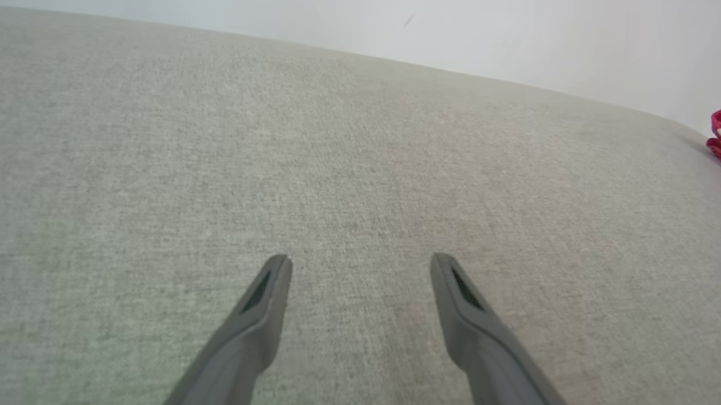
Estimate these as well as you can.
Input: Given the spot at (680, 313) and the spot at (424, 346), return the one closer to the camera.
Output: The spot at (424, 346) is closest.
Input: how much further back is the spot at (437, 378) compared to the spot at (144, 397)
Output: Roughly 0.022 m farther from the camera.
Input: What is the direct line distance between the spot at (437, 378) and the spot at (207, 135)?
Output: The distance is about 0.127 m.
